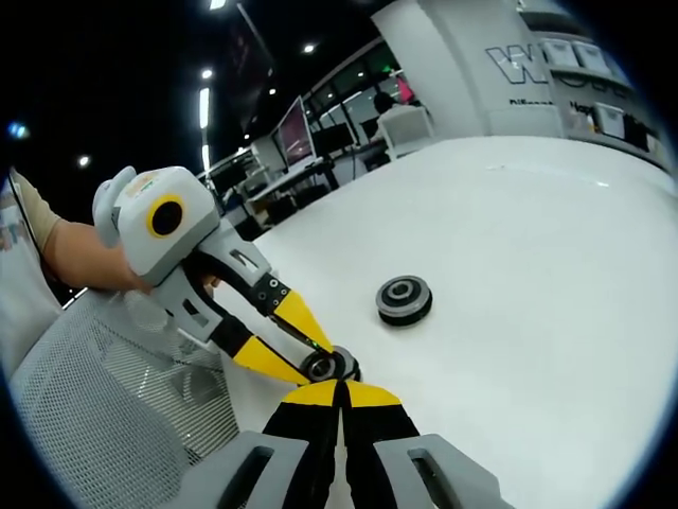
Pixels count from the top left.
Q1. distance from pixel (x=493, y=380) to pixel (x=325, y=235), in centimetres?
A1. It comes to 32.9 cm.

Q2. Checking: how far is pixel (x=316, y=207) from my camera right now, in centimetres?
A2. 58.9 cm, roughly.

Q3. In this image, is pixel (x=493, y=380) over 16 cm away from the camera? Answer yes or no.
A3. No.

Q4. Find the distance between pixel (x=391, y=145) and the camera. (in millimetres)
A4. I'd say 1755 mm.

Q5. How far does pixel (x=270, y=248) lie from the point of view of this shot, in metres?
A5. Around 0.454 m.

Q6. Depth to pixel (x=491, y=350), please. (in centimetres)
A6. 11.1 cm from the camera.

